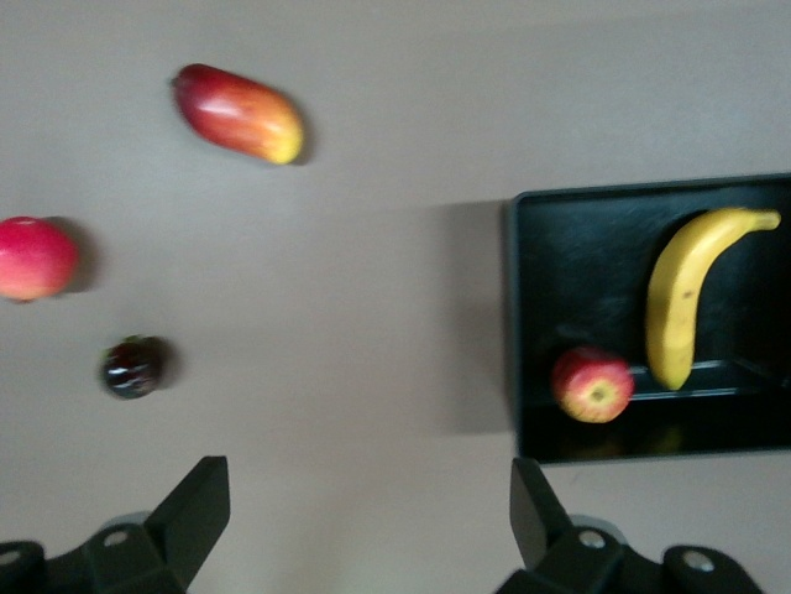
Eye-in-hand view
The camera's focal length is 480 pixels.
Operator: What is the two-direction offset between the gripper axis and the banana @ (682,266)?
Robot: 27 centimetres to the right and 7 centimetres up to line up with the banana.
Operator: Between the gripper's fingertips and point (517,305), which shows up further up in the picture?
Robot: In the picture, point (517,305) appears further up.
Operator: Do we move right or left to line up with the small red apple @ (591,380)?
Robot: Right, no doubt.
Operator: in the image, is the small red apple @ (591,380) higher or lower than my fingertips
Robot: In the image, the small red apple @ (591,380) appears higher than the fingertips.
